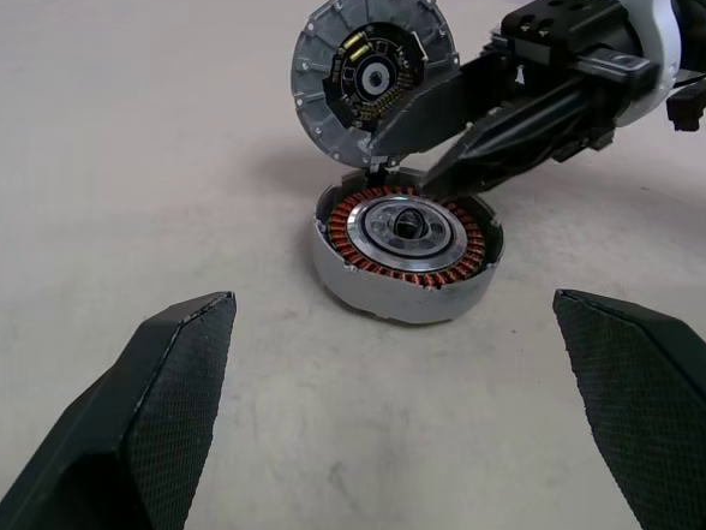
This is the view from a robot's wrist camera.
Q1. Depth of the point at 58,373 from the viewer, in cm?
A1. 17.6 cm

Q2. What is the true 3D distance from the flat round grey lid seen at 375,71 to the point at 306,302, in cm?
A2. 10.9 cm

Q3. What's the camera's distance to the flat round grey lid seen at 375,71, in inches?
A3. 8.5 in

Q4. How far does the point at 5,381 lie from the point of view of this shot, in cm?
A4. 17.1 cm

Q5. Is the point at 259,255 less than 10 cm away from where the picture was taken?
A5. Nope

